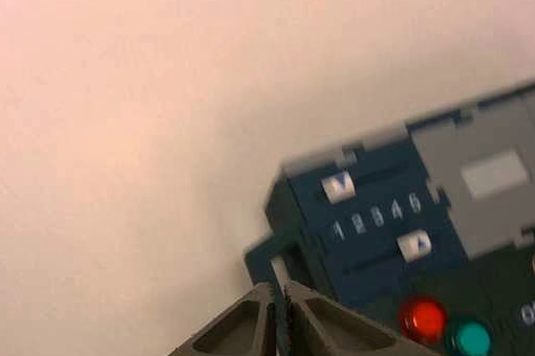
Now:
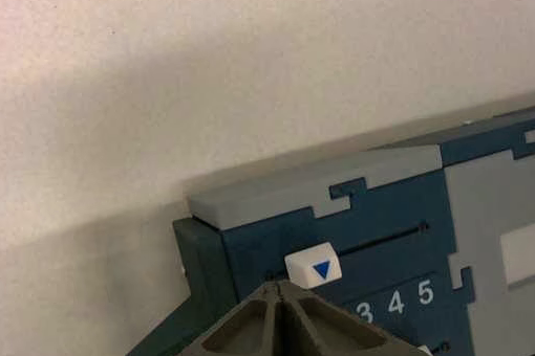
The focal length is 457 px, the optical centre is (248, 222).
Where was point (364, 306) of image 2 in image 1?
[375, 208]
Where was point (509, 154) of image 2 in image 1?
[452, 124]
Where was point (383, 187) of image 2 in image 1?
[374, 147]
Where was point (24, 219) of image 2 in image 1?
[182, 218]
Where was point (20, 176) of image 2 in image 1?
[179, 195]
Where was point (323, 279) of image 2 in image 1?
[346, 193]
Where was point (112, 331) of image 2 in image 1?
[236, 282]
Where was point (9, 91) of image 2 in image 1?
[172, 152]
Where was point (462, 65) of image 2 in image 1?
[439, 101]
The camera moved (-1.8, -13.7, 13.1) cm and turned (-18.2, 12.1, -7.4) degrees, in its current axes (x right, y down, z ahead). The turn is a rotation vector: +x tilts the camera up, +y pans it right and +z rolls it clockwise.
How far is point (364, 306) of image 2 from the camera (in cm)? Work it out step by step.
Same point in image 1: (375, 208)
Lens distortion: small
Without the rotation = (375, 208) rotated by (18.2, -12.1, 7.4) degrees = (289, 70)
Parallax in y = 70 − 306 = -236 px
Pixels from centre = 70 − 222 = -152 px
Depth = (focal length × move down − pixels from centre × move ahead) / parallax = (457 × (-13.7) − (-152) × 13.1) / (-236) = (-6260.9 − (-1991.2)) / (-236) = -4269.7 / (-236) = 18.1 cm
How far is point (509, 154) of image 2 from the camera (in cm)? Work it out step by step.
Same point in image 1: (452, 124)
Lens distortion: small
Without the rotation = (452, 124) rotated by (18.2, -12.1, 7.4) degrees = (381, -7)
Parallax in y = -7 − 154 = -161 px
Pixels from centre = -7 − 222 = -229 px
Depth = (focal length × move down − pixels from centre × move ahead) / parallax = (457 × (-13.7) − (-229) × 13.1) / (-161) = (-6260.9 − (-2999.9)) / (-161) = -3261 / (-161) = 20.3 cm
